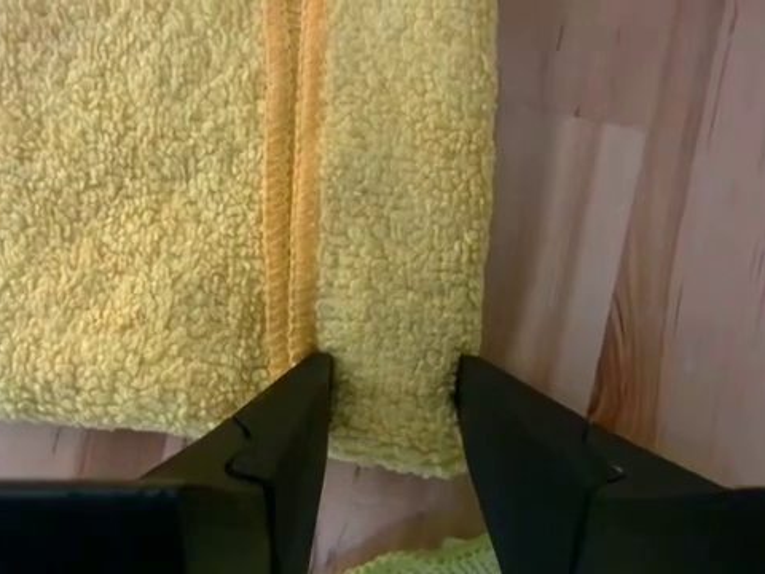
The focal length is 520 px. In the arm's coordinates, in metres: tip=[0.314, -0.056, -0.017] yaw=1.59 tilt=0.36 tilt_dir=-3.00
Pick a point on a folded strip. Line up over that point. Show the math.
Folded strip: at (391, 345)
Where the gripper would land: (404, 381)
Error right in the picture ≈ -0.003 m
Error up in the picture ≈ 0.008 m
Picture right, in the arm's axes = (cos(yaw), sin(yaw)) = (cos(1.59), sin(1.59)) = (-0.019, 1.000)
Picture up, in the arm's axes = (-sin(yaw), cos(yaw)) = (-1.000, -0.019)
Move = error right × picture right + error up × picture up = -0.003 × (-0.019, 1.000) + 0.008 × (-1.000, -0.019) = (-0.008, -0.003) m
New position = tip + move = (0.314, -0.056) + (-0.008, -0.003) = (0.306, -0.059) m
Length of the move = √((-0.008)² + (-0.003)²) = 0.009 m
Lined up before moving (within 0.02 m)? 0.009 < 0.02, so yes
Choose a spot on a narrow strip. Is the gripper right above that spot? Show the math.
Narrow strip: at (391, 208)
Where the gripper would land: (404, 381)
Error right in the picture ≈ -0.002 m
Error up in the picture ≈ 0.035 m
Picture right, in the arm's axes = (cos(yaw), sin(yaw)) = (cos(1.59), sin(1.59)) = (-0.019, 1.000)
Picture up, in the arm's axes = (-sin(yaw), cos(yaw)) = (-1.000, -0.019)
Move = error right × picture right + error up × picture up = -0.002 × (-0.019, 1.000) + 0.035 × (-1.000, -0.019) = (-0.035, -0.003) m
New position = tip + move = (0.314, -0.056) + (-0.035, -0.003) = (0.279, -0.059) m
Length of the move = √((-0.035)² + (-0.003)²) = 0.035 m
Lined up (within 0.02 m)? 0.035 ≥ 0.02, so no
